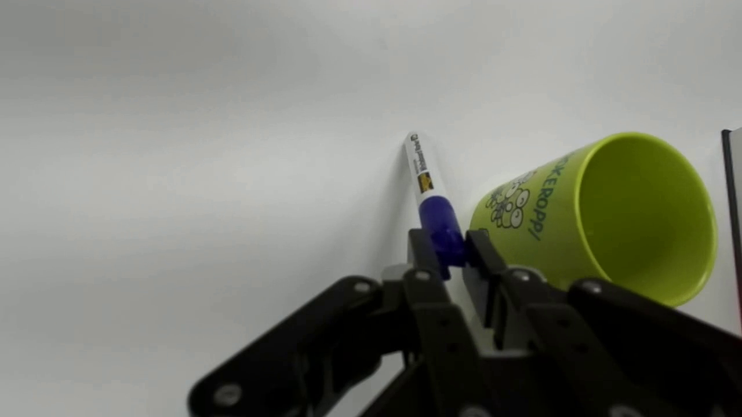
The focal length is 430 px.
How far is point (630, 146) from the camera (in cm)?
22.0
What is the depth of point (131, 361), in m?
0.211
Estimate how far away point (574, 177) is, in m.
0.199
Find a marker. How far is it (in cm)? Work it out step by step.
Position in the image: (439, 222)
Edge pixels: (418, 209), (448, 199)
Size in the image = sqrt((448 - 418)^2 + (209 - 199)^2) = 32 px
Actual size: about 1.5 cm
Distance from the camera = focal length * actual size / size in the image = 430 * 1.5 / 32 = 20.2 cm
